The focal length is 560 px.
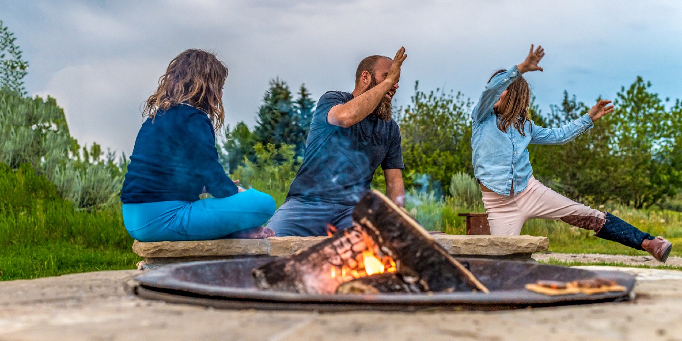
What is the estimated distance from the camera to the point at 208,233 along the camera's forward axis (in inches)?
117

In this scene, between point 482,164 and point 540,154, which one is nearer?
point 482,164

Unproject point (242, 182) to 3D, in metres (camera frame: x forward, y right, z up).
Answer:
(8.90, -1.55, -0.18)

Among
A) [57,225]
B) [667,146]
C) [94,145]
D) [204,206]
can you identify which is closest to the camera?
[204,206]

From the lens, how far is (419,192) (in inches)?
412

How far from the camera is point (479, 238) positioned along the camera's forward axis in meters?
3.36

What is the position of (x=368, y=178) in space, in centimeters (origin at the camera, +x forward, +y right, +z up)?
(384, 19, -6)

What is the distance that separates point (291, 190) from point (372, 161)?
59cm

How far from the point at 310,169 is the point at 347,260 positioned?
1.60 meters

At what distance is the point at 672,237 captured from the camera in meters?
9.52

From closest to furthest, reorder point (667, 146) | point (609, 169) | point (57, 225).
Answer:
point (57, 225) < point (609, 169) < point (667, 146)

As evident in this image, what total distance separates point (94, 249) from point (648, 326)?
16.1ft

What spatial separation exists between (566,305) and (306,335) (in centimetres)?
93

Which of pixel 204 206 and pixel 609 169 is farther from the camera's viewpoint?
pixel 609 169

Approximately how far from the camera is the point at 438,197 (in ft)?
36.1

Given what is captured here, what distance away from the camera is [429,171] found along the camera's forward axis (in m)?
11.6

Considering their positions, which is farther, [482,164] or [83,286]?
[482,164]

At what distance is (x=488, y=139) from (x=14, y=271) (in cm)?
351

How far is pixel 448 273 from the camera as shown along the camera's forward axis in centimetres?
200

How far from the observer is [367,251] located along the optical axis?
7.39 ft

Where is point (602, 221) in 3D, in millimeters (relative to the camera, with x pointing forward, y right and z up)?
(3895, 1801, -353)

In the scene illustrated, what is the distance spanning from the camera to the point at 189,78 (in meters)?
2.99

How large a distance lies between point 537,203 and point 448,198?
6240mm
